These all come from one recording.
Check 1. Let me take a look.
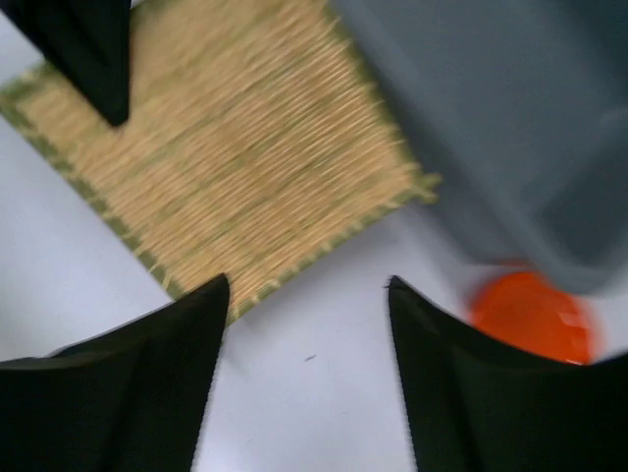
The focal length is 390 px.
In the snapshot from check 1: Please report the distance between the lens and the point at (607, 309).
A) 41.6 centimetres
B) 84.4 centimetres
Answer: A)
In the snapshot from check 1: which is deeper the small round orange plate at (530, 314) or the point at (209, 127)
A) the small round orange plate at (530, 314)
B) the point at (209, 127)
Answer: A)
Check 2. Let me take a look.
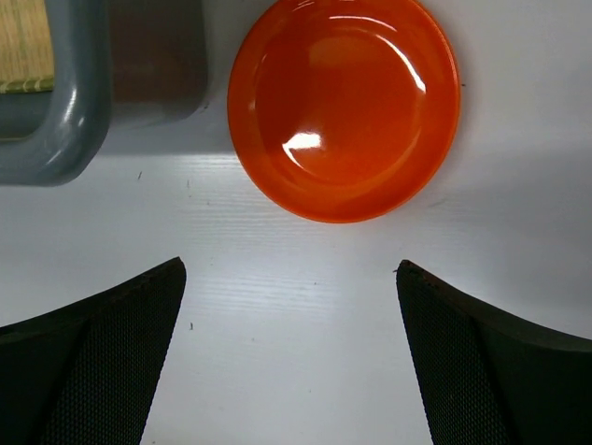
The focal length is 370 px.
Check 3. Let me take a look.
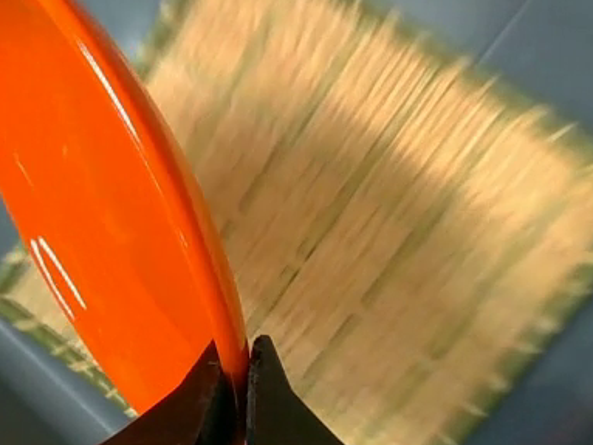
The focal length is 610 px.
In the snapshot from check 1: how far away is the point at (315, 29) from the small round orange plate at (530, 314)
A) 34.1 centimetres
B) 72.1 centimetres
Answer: A)
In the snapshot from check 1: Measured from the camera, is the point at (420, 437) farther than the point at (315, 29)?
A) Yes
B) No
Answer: B)
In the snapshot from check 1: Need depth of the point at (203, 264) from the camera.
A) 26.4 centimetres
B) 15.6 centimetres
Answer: A)
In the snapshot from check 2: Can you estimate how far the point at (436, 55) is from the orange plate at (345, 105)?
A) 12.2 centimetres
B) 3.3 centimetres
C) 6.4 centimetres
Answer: C)
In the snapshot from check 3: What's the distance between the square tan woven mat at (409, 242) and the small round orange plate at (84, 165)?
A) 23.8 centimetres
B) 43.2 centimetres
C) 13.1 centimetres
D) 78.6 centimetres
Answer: C)
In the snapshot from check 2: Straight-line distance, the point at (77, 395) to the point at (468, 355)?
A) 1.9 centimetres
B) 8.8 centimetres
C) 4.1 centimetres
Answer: B)
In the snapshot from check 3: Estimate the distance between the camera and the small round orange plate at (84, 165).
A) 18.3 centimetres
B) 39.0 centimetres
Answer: A)
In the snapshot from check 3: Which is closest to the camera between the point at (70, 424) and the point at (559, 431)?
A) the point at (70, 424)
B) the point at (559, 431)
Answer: B)
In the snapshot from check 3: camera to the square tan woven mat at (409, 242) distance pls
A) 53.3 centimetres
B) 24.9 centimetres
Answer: B)
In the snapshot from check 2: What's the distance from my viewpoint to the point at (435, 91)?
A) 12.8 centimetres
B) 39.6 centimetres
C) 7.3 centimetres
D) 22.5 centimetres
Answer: D)
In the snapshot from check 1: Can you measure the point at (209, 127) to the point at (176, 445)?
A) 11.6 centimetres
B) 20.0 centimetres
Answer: B)
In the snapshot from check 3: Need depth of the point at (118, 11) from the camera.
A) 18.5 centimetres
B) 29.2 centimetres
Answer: B)
